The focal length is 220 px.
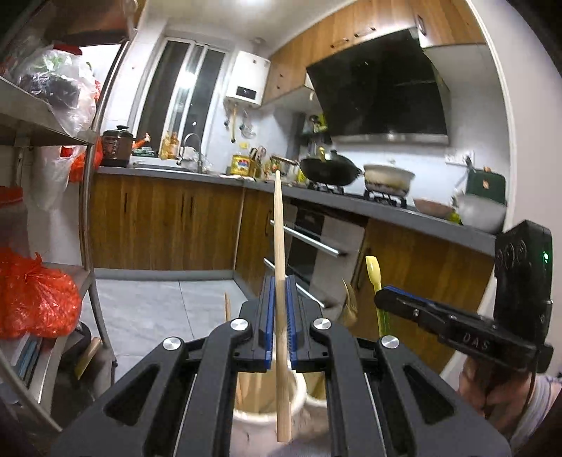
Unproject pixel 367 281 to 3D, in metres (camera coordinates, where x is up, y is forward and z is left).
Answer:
(-0.160, 0.634, -0.284)

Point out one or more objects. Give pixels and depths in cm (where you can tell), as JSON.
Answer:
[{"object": "long wooden chopstick", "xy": [280, 245], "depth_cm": 14.9}, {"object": "white holder", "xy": [260, 418]}, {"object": "wok", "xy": [330, 168], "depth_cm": 108.4}]

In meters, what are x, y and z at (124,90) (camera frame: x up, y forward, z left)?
(1.163, 1.164, 1.274)

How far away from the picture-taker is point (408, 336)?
1.578 ft

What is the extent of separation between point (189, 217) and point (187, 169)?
494 mm

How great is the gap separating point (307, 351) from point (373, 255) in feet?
2.05

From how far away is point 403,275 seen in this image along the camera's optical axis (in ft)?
1.73

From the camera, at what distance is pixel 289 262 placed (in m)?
1.02

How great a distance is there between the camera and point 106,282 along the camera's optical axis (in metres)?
1.14

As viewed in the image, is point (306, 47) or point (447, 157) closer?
point (447, 157)

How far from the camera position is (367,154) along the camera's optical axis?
128.5 cm

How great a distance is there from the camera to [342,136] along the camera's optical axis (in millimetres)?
1395

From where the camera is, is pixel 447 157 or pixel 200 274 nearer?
pixel 447 157

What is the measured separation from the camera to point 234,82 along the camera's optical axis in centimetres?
160.2

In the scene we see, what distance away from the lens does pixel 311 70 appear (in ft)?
3.88

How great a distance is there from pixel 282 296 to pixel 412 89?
1.21 meters

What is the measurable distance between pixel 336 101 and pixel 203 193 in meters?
1.09

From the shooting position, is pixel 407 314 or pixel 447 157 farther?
pixel 447 157
